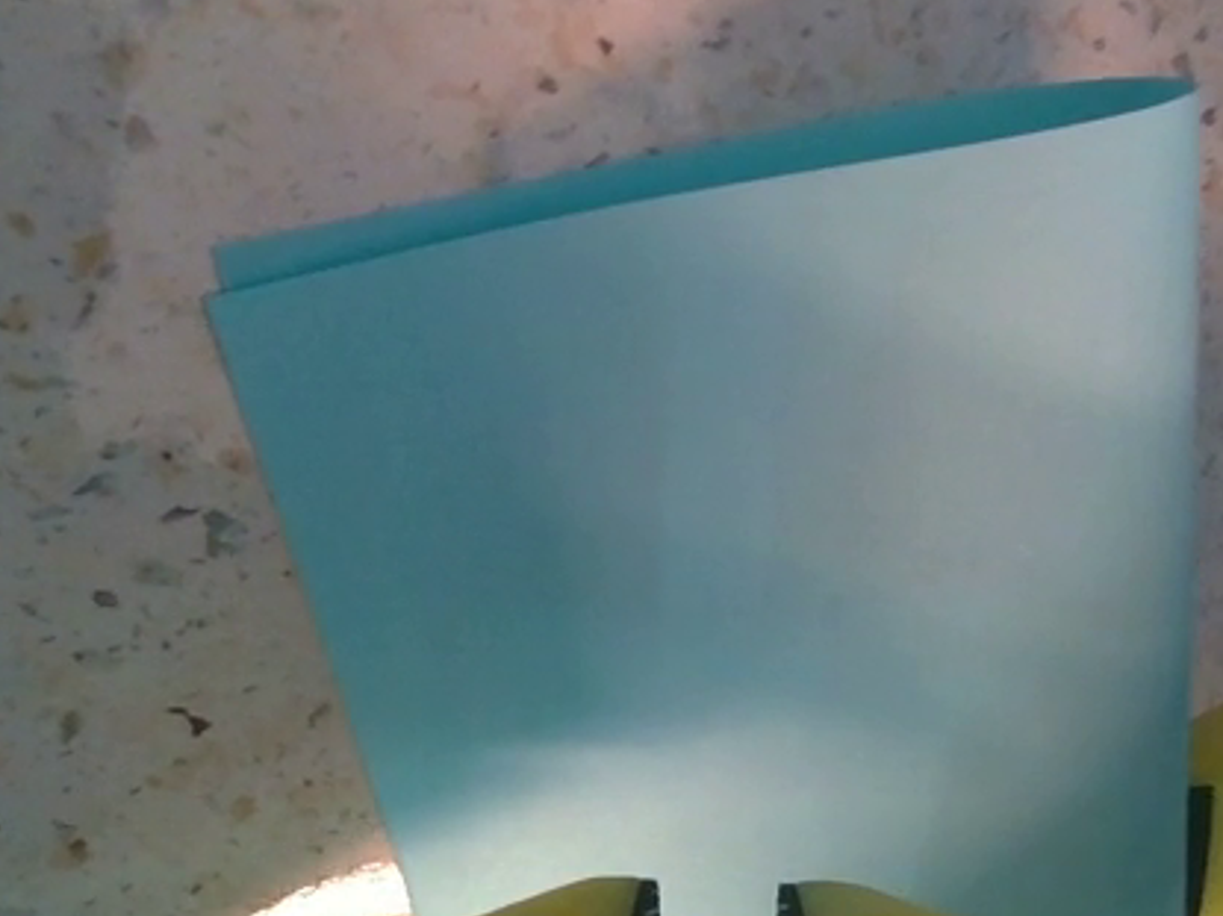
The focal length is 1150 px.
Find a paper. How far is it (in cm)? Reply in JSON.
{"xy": [735, 484], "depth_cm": 10.5}
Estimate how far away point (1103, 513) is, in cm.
11.6
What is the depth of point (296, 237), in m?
0.085
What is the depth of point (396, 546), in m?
0.095
